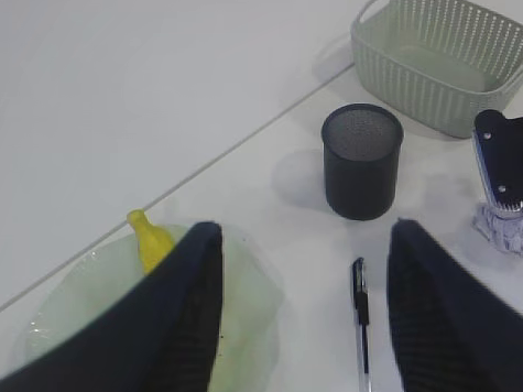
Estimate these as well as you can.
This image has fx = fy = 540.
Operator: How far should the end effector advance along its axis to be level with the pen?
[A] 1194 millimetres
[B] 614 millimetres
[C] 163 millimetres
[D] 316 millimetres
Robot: D
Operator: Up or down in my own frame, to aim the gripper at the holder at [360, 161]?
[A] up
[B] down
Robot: B
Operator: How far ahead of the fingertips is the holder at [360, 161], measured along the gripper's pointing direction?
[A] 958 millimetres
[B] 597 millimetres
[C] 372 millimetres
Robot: C
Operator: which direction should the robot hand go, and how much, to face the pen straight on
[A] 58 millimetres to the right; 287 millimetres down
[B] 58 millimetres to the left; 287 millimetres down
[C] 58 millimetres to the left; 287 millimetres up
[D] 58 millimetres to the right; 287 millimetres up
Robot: A
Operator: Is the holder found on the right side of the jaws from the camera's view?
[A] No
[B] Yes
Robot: B
